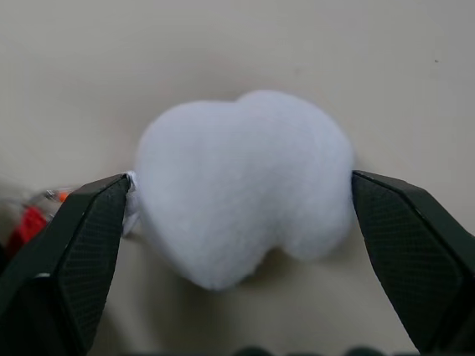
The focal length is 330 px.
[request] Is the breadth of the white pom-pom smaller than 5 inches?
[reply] yes
